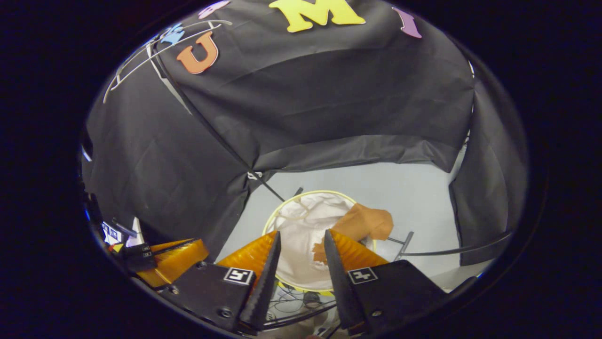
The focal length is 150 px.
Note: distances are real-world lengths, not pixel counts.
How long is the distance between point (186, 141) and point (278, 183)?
0.803m

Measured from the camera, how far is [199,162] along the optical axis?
0.845 metres

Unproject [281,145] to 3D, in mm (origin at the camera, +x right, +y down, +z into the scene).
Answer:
(-134, -208, 987)

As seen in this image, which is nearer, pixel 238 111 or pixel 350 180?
pixel 238 111

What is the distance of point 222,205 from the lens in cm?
110.3

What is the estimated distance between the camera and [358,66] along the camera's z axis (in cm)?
46.9

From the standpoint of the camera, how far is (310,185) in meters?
1.110

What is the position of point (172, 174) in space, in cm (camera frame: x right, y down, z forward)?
(-85.2, 0.9, 72.1)

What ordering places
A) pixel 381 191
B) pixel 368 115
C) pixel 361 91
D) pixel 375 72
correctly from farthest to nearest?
pixel 381 191 > pixel 368 115 > pixel 361 91 > pixel 375 72

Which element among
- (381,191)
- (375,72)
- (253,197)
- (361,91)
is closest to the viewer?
(375,72)

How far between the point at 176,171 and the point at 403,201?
146.4cm

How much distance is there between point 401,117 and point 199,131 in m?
1.219

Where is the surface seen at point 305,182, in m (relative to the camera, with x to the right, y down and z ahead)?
(0.026, 0.080, 1.140)

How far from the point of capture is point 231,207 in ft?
3.770

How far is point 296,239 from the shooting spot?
0.542 meters

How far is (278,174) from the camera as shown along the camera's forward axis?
1282 millimetres

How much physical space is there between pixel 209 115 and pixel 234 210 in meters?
0.866

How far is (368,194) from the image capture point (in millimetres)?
897

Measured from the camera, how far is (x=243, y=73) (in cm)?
53.2

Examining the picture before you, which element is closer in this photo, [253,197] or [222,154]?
[222,154]

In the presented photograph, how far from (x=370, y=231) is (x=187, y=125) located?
1061 millimetres

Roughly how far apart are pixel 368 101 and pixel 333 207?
0.612m
